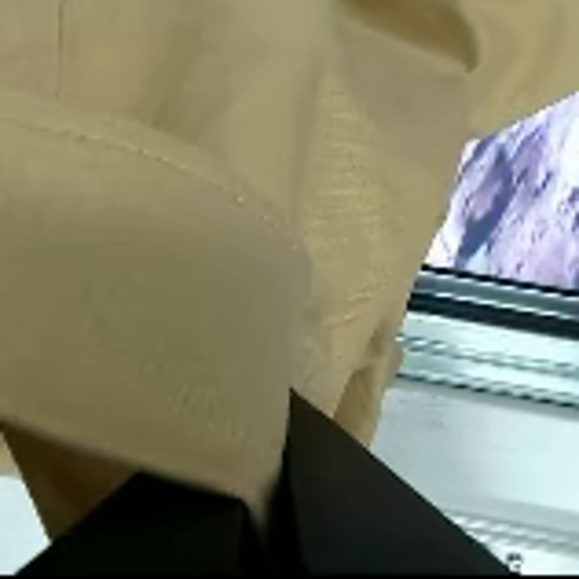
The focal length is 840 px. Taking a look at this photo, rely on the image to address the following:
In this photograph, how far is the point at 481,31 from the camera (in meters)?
0.355

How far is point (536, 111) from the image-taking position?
1.300ft

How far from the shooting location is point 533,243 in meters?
0.452

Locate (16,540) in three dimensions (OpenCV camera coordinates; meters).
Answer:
(-0.181, 0.167, 0.548)

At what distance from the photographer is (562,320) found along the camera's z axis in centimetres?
46.5

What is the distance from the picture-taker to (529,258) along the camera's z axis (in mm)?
455

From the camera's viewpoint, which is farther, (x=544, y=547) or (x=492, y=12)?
(x=544, y=547)

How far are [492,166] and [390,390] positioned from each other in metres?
0.140

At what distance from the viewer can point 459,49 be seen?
35.7 centimetres

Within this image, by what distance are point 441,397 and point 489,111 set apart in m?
0.177

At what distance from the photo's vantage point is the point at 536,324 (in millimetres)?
466

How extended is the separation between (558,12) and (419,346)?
190mm

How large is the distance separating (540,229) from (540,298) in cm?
3.9

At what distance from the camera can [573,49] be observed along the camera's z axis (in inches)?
15.08

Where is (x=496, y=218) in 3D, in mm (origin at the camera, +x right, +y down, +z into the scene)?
(109, -38, 448)

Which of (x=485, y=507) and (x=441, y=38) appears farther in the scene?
(x=485, y=507)

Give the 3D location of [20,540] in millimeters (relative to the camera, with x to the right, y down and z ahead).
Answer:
(-179, 167, 548)

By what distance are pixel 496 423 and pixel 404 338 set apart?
0.248 ft

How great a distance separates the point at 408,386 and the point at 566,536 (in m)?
0.139

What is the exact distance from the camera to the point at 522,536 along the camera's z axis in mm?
515
